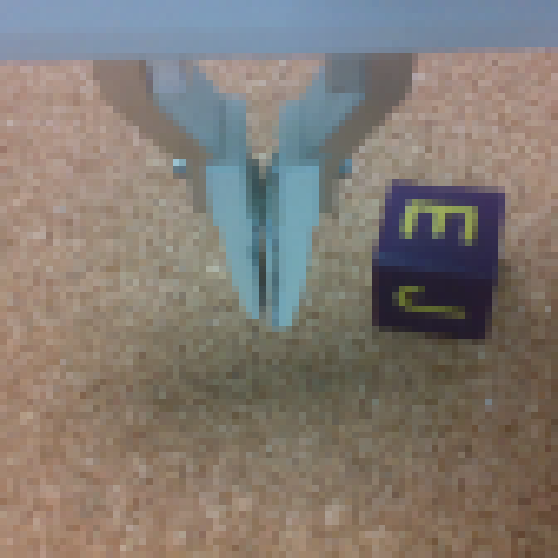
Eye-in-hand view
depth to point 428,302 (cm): 21.2
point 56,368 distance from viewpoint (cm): 23.3
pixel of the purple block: 435,255
